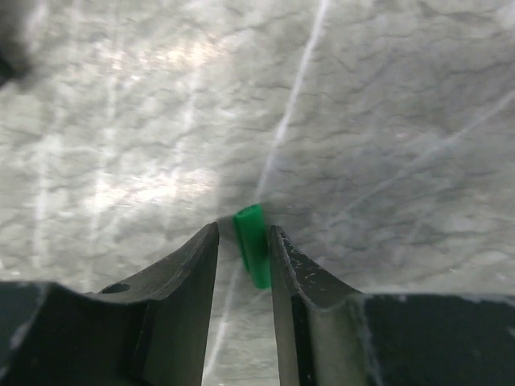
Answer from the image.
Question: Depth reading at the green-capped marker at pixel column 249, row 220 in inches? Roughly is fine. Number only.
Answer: 6

